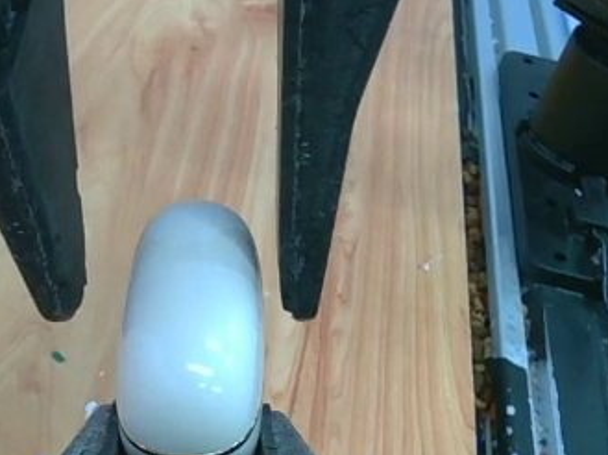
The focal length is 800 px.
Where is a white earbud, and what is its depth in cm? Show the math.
Pixel: (191, 357)
Opposite edges: (119, 366), (261, 366)
Size in the image = 261 - 119 = 142 px
True size ≈ 2.1 cm
Depth = focal length × true size / size in the image = 800 × 2.1 / 142 = 11.8 cm
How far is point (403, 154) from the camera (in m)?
0.41
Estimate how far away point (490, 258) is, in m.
0.36
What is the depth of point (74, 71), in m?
0.42
